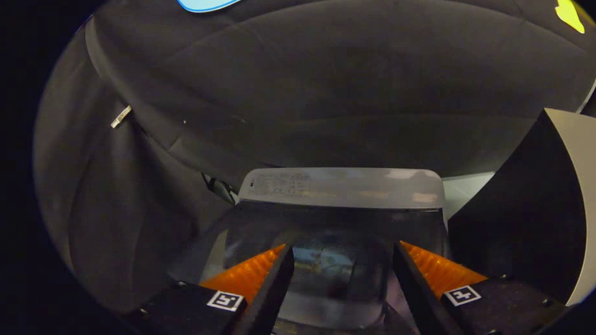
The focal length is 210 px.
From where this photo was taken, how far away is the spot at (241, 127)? Approx. 68.4 centimetres.
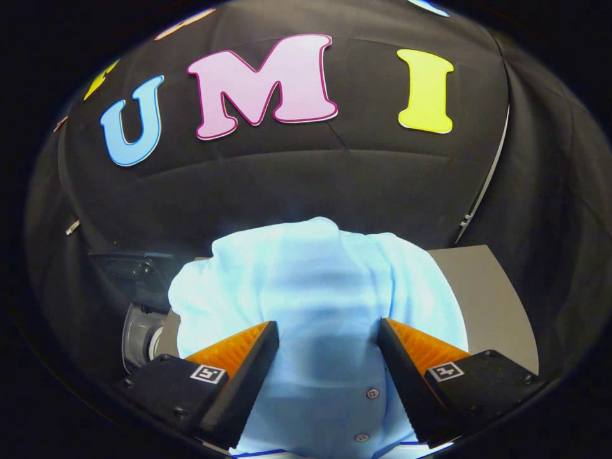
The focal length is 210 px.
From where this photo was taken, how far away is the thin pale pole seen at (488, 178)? Approx. 46.6 centimetres.
